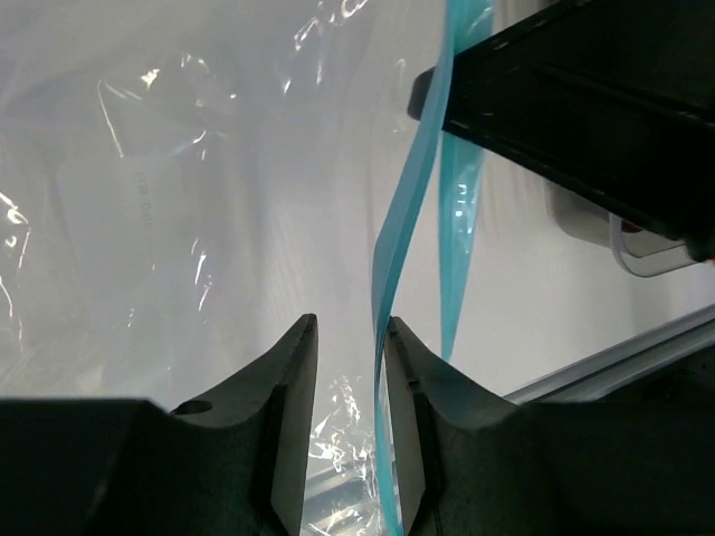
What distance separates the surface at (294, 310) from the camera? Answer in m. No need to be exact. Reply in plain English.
In this image, the depth of the surface at (294, 310) is roughly 0.31m.

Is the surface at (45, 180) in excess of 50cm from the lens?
No.

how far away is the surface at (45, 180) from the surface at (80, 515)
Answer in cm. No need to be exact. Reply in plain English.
The real-world distance between the surface at (80, 515) and the surface at (45, 180) is approximately 27cm.

